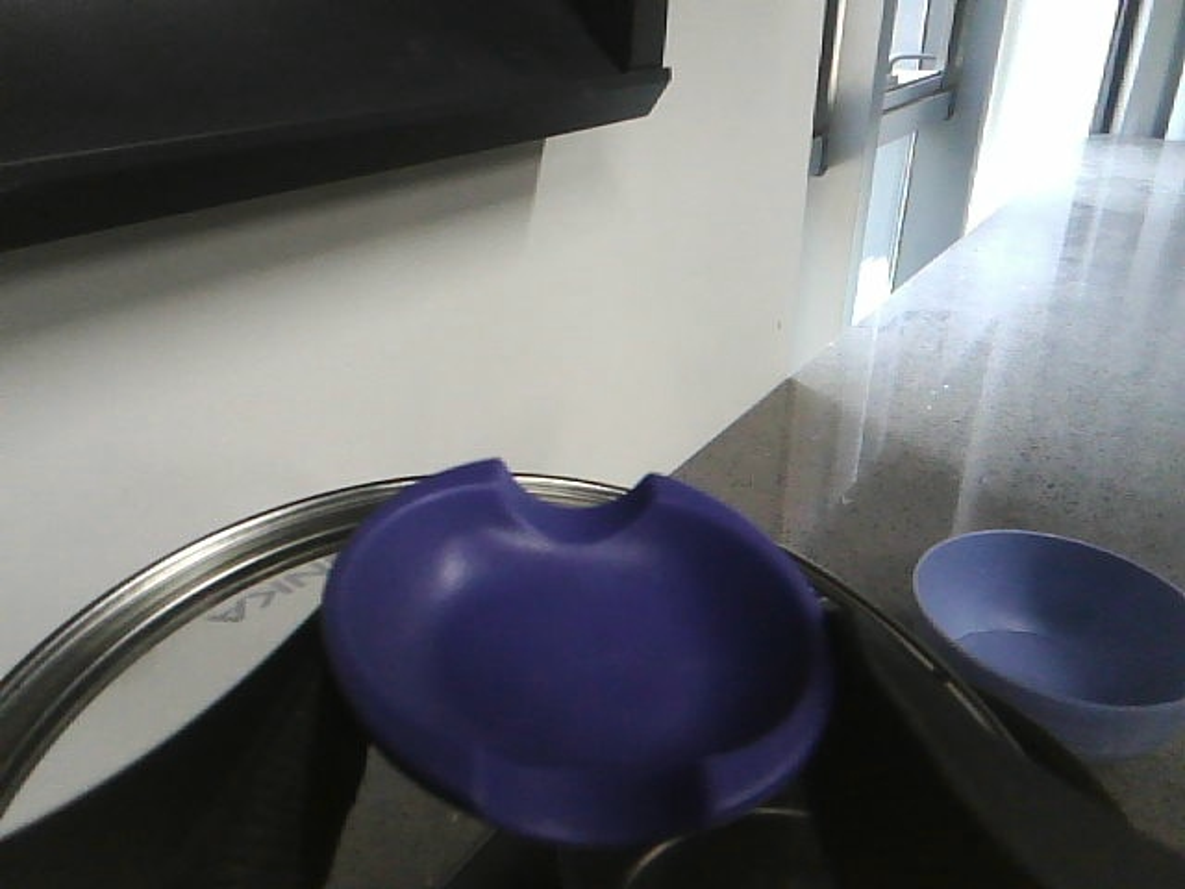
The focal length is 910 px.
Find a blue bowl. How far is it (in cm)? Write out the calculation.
Location: (598, 675)
Edge pixels: (324, 633), (829, 680)
Size in the image = √((829 − 324)² + (680 − 633)²) = 507 px
Actual size ≈ 5.6 cm
Distance = focal length × actual size / size in the image = 910 × 5.6 / 507 = 10.1 cm
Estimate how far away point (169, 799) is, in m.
0.070
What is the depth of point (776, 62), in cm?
68.8
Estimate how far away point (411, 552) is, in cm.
11.2
